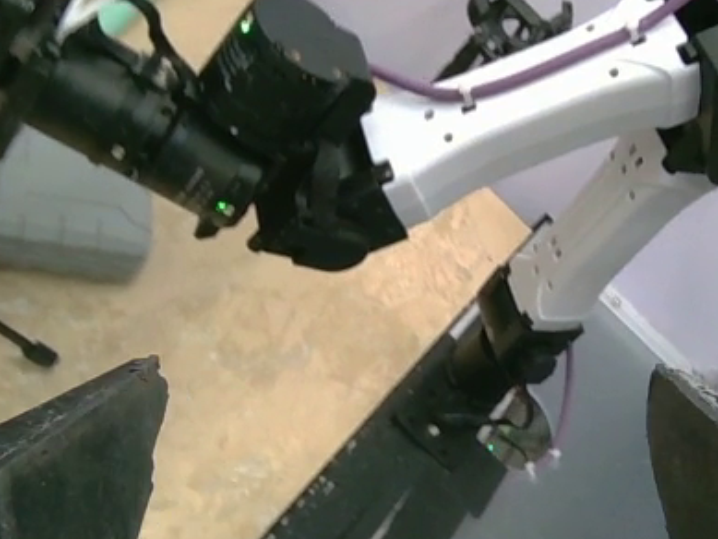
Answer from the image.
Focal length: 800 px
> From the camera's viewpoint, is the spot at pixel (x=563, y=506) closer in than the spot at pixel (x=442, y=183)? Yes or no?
no
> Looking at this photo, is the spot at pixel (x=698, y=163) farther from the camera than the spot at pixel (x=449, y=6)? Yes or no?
no
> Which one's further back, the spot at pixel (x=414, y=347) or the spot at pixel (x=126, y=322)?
the spot at pixel (x=414, y=347)
